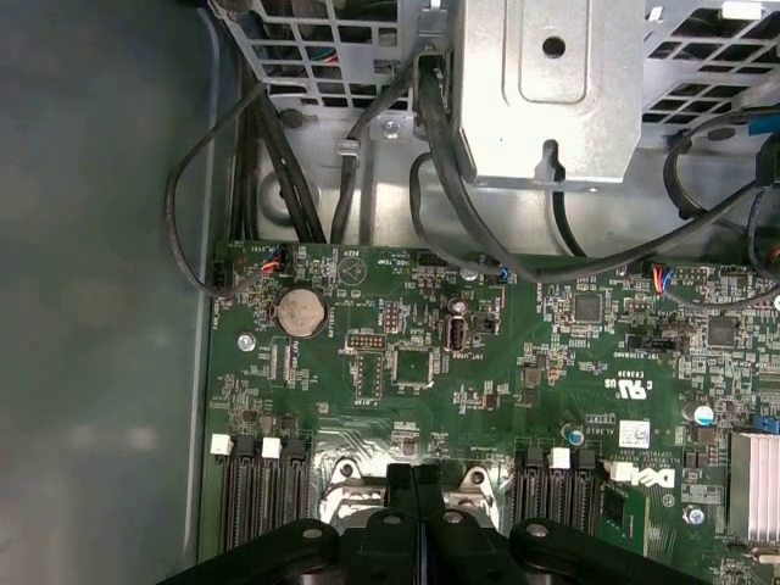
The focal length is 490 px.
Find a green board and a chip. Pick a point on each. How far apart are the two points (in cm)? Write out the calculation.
Green board: at (600, 358), depth ≈ 20.7 cm
Chip: at (586, 304), depth ≈ 20.7 cm
Offset in the image plane ≈ 2.4 cm
Depth offset = 20.7 - 20.7 = 0.0 cm
Straight-line distance = √(offset in the image plane² + depth offset²) = √(2.4² + 0.0²) = 2.4 cm
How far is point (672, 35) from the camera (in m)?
0.149
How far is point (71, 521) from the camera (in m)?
0.128
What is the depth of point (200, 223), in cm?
20.1
